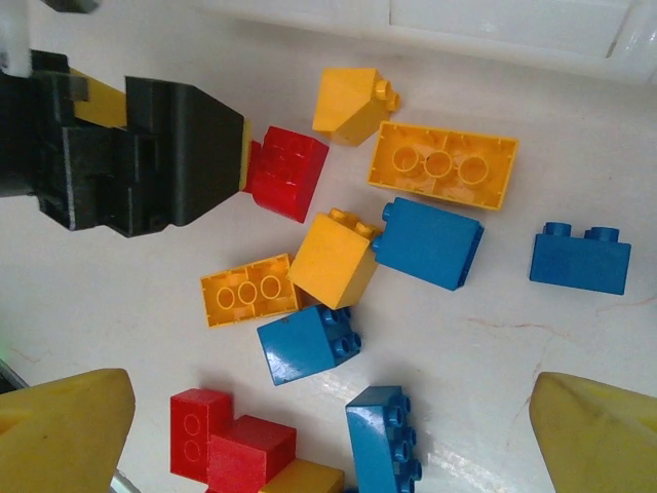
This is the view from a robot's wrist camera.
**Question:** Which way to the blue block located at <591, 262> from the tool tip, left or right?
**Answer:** Right

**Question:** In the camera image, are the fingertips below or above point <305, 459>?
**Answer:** Above

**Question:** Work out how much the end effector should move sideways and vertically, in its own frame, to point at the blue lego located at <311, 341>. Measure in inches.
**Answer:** Left by 0.4 in; down by 2.4 in

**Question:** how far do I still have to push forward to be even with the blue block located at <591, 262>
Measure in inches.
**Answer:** 2.5 in

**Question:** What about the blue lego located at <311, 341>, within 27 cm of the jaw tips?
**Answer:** Yes

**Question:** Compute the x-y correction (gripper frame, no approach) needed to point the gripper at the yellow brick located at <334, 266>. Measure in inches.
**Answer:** Right by 0.1 in; down by 1.0 in

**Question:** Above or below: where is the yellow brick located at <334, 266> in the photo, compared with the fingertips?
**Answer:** Above

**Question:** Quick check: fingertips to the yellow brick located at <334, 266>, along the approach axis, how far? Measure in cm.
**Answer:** 10.2 cm

